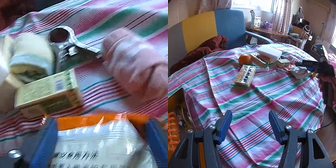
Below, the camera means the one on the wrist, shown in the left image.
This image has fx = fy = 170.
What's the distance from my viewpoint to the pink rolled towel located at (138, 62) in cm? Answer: About 15.9 cm.
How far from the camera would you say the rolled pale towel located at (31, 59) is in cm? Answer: Close to 18.9 cm.
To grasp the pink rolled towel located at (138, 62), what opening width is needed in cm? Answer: I'd say 5.4 cm.
